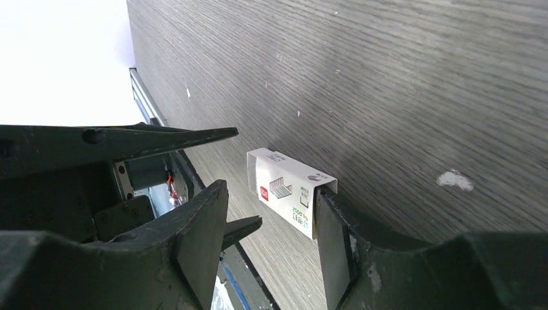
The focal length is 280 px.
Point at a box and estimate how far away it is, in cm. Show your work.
Pixel: (284, 181)
Edge pixels: (274, 210), (297, 161)
Size in pixels = sqrt((297 - 274)**2 + (210 - 161)**2) = 54 px
Physical size ~ 3.2 cm
Depth = focal length * physical size / size in pixels = 280 * 3.2 / 54 = 16.6 cm
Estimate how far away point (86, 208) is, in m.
0.153
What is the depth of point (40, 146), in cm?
12.2
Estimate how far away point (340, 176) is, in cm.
13.7
